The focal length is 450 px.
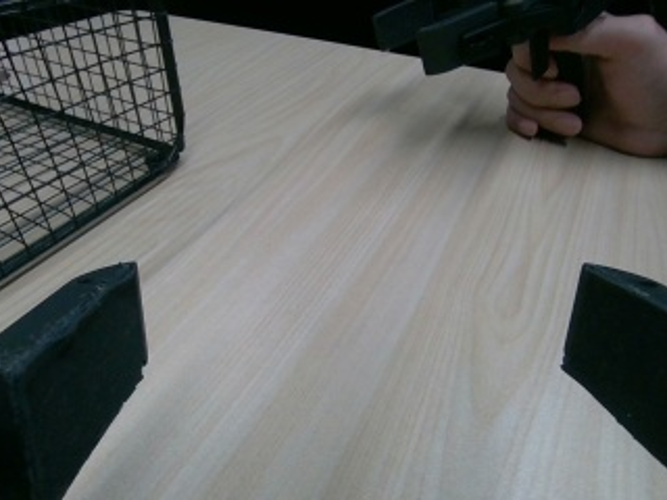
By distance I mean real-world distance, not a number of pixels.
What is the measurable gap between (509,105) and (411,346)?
0.219 metres

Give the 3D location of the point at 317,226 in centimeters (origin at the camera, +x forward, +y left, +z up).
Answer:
(23.4, 0.8, 1.2)

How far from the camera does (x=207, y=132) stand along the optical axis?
0.311m

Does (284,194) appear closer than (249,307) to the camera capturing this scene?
No

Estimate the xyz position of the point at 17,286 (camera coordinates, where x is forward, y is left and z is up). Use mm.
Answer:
(194, 140, -16)

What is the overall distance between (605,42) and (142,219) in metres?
0.269

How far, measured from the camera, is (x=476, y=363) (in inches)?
6.79

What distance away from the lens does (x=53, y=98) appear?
1.135 feet

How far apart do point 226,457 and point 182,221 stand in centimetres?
13.0

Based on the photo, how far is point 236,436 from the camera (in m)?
0.147

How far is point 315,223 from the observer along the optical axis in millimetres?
235

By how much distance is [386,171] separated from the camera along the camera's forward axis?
27.7cm

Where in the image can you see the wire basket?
(9,157)

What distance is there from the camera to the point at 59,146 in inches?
11.24

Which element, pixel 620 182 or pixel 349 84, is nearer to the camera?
pixel 620 182

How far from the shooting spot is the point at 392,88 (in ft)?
1.244

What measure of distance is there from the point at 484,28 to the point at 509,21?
1.2 cm

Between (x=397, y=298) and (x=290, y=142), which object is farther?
(x=290, y=142)
